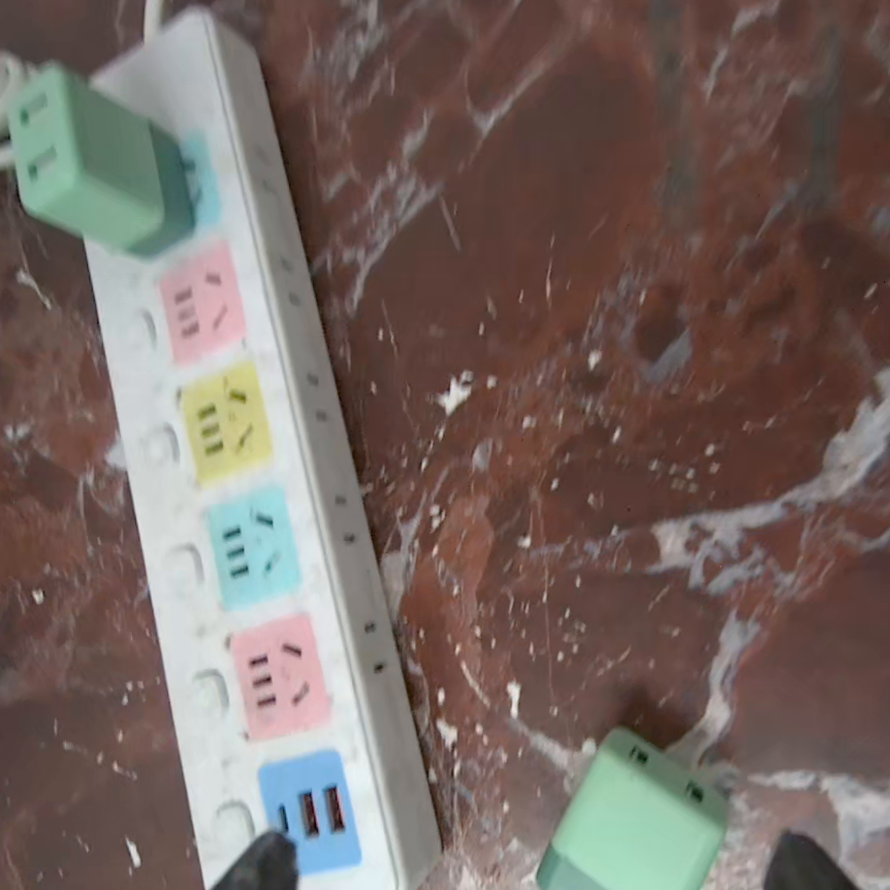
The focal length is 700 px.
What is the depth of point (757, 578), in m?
0.213
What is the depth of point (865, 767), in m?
0.201
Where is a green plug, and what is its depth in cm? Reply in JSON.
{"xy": [642, 830], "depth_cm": 19.5}
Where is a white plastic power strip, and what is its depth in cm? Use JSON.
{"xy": [215, 344], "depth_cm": 24.7}
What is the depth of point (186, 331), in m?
0.252
